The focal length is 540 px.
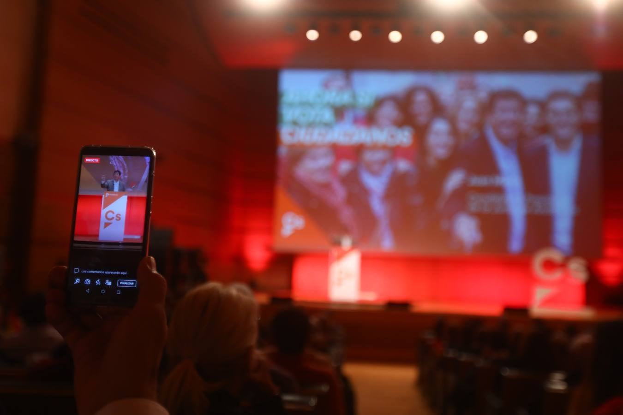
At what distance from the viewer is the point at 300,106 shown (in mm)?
8922

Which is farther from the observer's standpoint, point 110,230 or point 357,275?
point 357,275

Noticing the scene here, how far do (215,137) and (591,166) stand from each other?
609 cm

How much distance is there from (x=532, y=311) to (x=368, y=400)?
12.3 ft

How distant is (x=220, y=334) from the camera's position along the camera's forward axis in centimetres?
125

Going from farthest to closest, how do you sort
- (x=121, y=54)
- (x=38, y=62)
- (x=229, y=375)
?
(x=121, y=54)
(x=38, y=62)
(x=229, y=375)

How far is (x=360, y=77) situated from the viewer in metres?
8.94

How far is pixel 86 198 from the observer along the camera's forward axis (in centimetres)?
85

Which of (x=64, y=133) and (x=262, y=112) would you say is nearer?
(x=64, y=133)

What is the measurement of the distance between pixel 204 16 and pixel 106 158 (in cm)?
813

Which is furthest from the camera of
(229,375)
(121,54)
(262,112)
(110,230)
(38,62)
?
(262,112)

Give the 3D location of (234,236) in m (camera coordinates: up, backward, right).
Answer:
(-0.53, -9.87, -1.41)

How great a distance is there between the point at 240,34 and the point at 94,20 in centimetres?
280

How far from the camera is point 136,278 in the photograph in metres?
0.80

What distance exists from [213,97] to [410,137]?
3347 mm

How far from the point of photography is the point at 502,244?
8.45m

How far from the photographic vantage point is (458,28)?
8.03 m

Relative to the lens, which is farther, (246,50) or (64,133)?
(246,50)

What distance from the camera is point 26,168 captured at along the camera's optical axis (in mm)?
5605

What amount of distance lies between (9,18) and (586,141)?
317 inches

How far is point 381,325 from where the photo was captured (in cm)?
727

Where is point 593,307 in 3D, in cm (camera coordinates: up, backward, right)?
(-165, -884, 465)

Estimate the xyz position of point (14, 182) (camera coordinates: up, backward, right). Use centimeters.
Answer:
(25, -552, -306)
